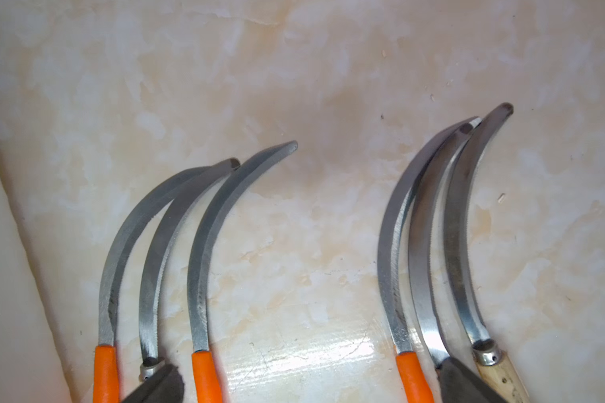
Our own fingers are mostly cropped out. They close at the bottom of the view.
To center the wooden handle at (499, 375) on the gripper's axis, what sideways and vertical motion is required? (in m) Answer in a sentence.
The in-plane displacement from the gripper axis to the wooden handle at (499, 375) amounts to 0.129 meters to the right and 0.081 meters down.
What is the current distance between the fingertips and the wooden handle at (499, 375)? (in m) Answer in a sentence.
The distance separating the wooden handle at (499, 375) from the fingertips is 0.164 meters.
